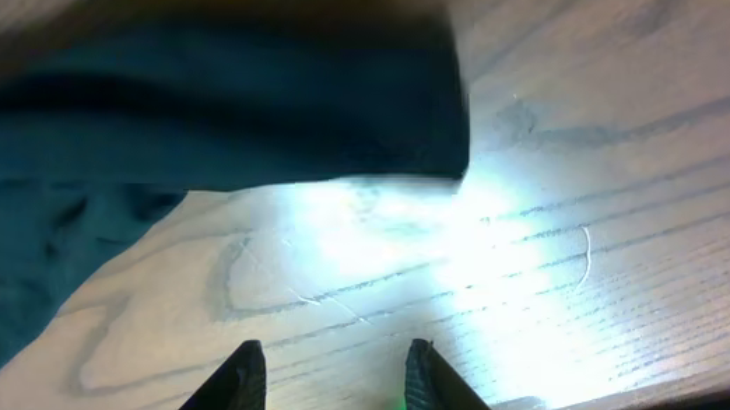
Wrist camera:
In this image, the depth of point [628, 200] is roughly 193 millimeters.
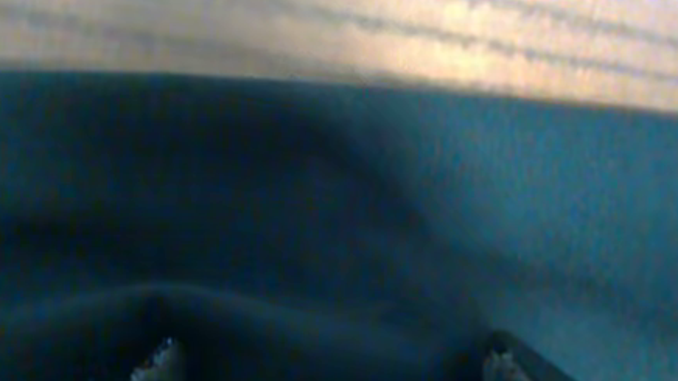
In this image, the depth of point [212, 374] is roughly 104 millimeters.
